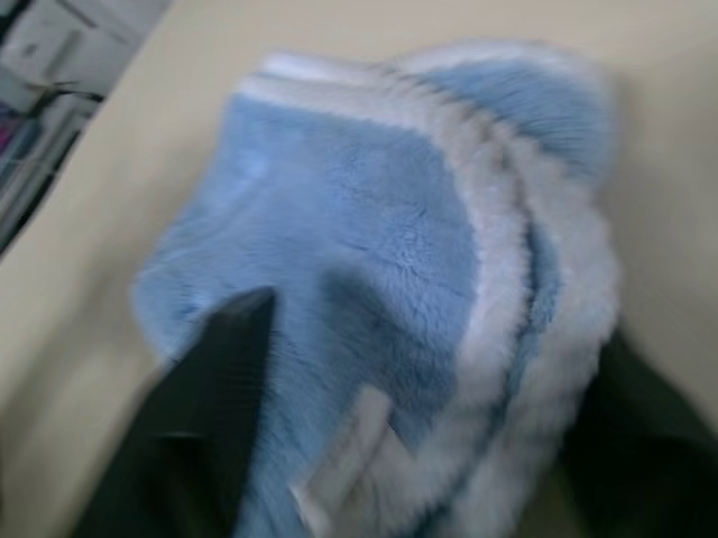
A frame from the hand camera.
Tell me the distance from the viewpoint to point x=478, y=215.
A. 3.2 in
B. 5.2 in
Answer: A. 3.2 in
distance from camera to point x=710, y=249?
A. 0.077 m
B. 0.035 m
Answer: A. 0.077 m
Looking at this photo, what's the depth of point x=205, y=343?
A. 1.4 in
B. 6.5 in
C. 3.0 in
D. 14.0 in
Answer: C. 3.0 in
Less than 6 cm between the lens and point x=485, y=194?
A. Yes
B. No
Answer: B. No
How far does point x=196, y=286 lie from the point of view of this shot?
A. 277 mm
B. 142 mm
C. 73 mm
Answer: B. 142 mm
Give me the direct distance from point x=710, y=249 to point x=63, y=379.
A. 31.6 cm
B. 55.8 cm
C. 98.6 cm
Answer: A. 31.6 cm
